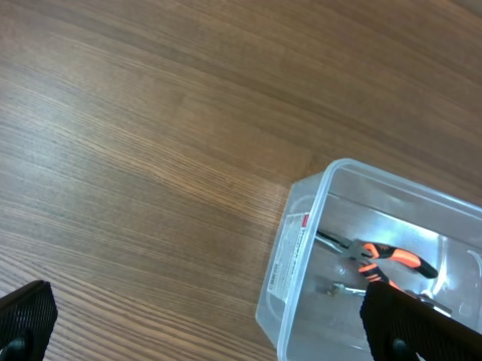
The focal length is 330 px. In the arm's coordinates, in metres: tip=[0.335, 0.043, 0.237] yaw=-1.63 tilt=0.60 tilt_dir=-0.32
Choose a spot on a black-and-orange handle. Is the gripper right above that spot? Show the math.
Black-and-orange handle: pixel (382, 251)
Where the gripper would land: (168, 241)
Error right in the picture ~ 0.242 m
Error up in the picture ~ -0.012 m
Picture right, in the arm's axes = (cos(yaw), sin(yaw)) = (cos(-1.63), sin(-1.63)) = (-0.059, -0.998)
Picture up, in the arm's axes = (-sin(yaw), cos(yaw)) = (0.998, -0.059)
Move = error right * picture right + error up * picture up = 0.242 * (-0.059, -0.998) + (-0.012) * (0.998, -0.059) = (-0.026, -0.241) m
New position = tip + move = (0.335, 0.043) + (-0.026, -0.241) = (0.309, -0.198) m
Distance to move = sqrt((-0.026)**2 + (-0.241)**2) = 0.242 m
Lined up (within 0.02 m)? 0.242 >= 0.02, so no
